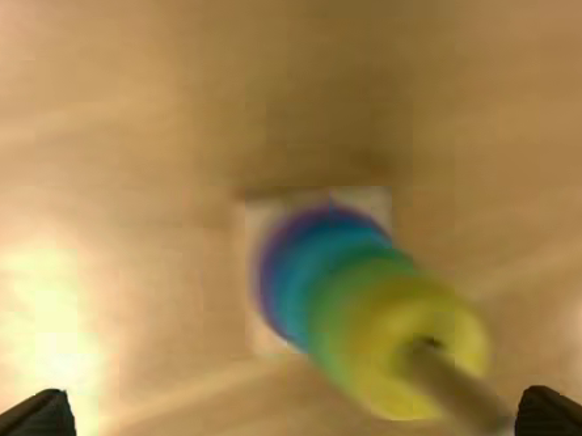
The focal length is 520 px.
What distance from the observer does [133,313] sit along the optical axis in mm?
283

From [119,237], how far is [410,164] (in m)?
0.171

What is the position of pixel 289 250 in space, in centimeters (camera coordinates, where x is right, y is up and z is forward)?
(-0.1, -1.6, 24.8)

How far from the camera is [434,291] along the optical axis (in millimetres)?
179

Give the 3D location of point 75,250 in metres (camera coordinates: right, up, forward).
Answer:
(-0.115, -0.018, 0.272)

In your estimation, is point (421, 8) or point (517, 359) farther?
point (517, 359)

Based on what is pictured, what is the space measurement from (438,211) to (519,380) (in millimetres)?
137

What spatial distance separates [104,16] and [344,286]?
18.2 cm

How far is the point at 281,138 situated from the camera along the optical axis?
0.287 m

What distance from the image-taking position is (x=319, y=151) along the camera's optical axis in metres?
0.293

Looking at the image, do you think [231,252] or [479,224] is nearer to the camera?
[231,252]

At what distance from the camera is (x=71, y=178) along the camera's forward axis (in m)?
0.267

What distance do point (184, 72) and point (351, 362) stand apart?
17.5cm

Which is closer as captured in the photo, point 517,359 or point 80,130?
point 80,130

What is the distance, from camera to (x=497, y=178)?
1.050 feet

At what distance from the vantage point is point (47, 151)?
10.33 inches

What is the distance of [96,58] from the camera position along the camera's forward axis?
0.262 meters

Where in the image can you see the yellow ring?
(425,347)
